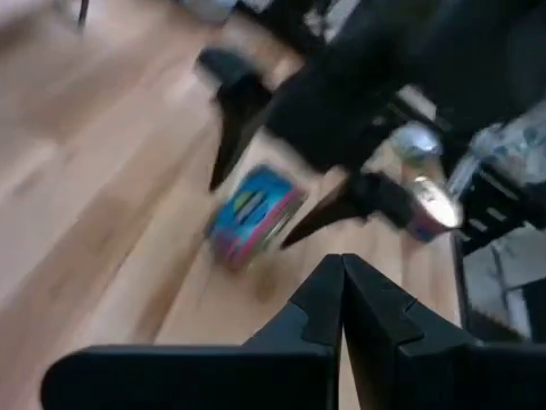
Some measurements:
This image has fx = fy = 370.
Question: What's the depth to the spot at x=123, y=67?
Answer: approximately 38.5 centimetres

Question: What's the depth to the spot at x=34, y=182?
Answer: approximately 27.9 centimetres

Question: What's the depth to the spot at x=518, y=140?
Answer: approximately 259.6 centimetres

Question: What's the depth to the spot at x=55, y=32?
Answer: approximately 36.8 centimetres

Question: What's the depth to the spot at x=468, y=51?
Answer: approximately 15.1 centimetres

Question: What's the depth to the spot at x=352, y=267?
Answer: approximately 9.3 centimetres

